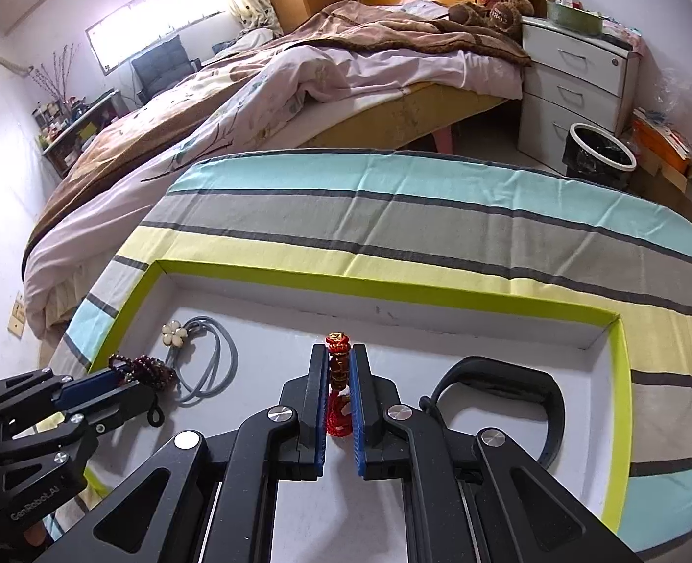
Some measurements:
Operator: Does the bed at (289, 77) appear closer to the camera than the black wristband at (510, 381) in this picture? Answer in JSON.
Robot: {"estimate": false}
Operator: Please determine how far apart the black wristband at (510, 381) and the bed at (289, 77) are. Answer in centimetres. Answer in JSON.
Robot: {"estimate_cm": 64.6}
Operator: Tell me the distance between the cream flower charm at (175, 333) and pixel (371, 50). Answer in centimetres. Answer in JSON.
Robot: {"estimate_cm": 86.1}
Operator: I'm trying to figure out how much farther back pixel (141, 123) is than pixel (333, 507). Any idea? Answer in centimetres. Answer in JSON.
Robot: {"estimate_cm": 81.8}
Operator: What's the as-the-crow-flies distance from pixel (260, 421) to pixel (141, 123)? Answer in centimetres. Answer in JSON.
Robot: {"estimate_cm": 138.3}
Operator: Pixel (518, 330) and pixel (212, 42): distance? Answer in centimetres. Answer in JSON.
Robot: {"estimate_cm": 296.0}
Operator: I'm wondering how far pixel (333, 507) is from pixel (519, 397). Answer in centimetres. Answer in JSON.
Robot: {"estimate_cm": 9.4}
